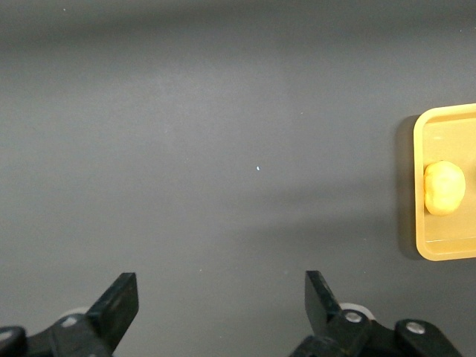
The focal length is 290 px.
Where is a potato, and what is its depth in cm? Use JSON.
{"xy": [444, 189], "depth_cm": 45.8}
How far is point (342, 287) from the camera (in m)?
0.55
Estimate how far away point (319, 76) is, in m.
0.49
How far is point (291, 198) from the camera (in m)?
0.52
